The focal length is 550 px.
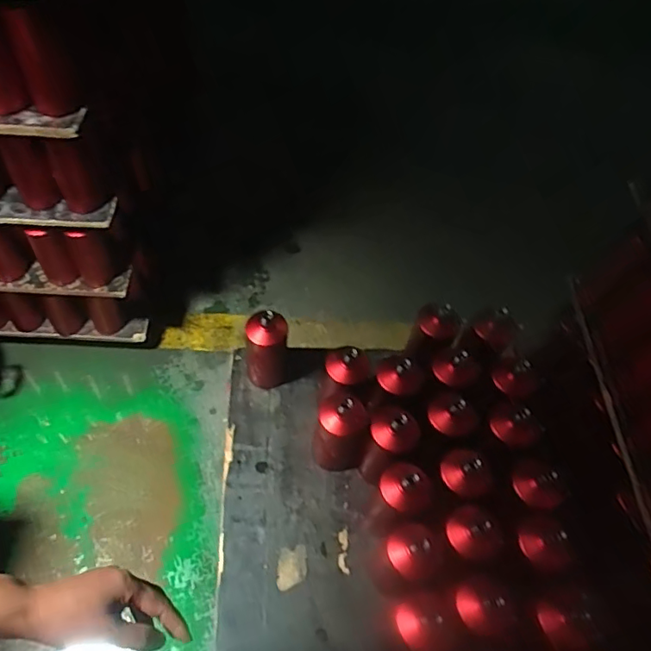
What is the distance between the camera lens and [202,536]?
4.195 ft

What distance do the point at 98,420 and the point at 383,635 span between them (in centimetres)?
95.4

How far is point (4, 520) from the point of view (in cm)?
123.1

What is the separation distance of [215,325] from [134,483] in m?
0.514

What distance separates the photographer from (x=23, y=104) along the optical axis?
924mm

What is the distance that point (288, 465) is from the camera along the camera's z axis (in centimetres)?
107.8

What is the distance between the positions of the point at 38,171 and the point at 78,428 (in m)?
0.717

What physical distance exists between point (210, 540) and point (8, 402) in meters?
0.697

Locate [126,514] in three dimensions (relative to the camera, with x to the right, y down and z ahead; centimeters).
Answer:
(-50.0, 47.3, 129.4)

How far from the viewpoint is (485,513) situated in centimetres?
88.2

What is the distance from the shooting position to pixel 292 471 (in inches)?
42.11

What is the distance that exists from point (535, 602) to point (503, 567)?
0.190ft

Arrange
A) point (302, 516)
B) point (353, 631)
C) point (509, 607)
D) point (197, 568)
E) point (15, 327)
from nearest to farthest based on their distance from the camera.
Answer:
1. point (509, 607)
2. point (353, 631)
3. point (302, 516)
4. point (197, 568)
5. point (15, 327)

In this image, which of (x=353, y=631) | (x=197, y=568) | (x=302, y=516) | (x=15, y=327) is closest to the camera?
(x=353, y=631)

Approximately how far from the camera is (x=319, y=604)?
0.922 m

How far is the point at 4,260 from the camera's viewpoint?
4.151 ft

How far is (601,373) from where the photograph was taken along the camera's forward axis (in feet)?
3.287

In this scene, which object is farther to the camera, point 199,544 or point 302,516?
point 199,544

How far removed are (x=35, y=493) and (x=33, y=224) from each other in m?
0.682

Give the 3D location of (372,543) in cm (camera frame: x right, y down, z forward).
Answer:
(8.0, 39.2, 97.3)

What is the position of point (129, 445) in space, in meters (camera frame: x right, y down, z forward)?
(-0.533, 0.326, 1.413)

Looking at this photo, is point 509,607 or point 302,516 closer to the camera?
point 509,607

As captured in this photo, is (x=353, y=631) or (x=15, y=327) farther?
(x=15, y=327)
